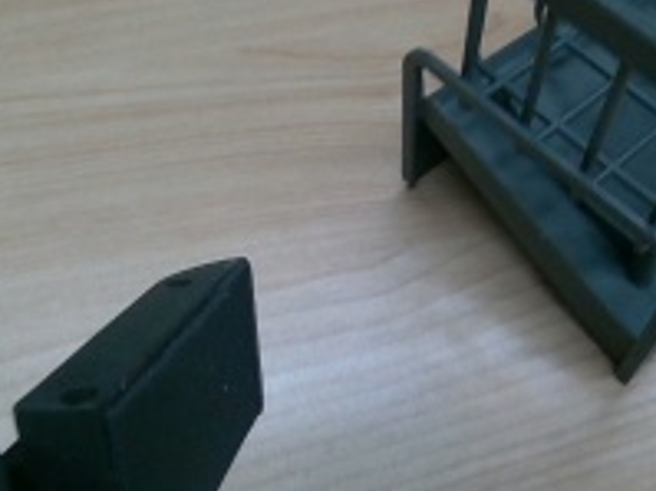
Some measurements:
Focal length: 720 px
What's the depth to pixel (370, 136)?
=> approx. 24.6 cm
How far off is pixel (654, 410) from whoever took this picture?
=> approx. 19.0 cm
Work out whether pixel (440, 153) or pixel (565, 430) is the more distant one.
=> pixel (440, 153)
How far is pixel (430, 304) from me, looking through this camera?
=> approx. 21.1 cm
